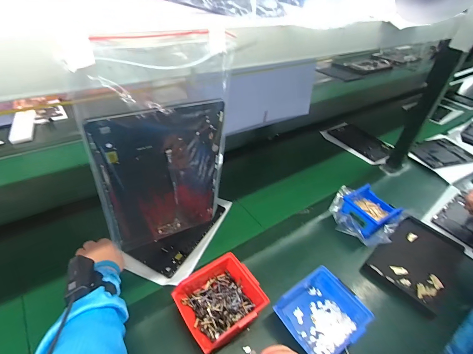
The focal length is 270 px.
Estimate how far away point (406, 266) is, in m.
0.596
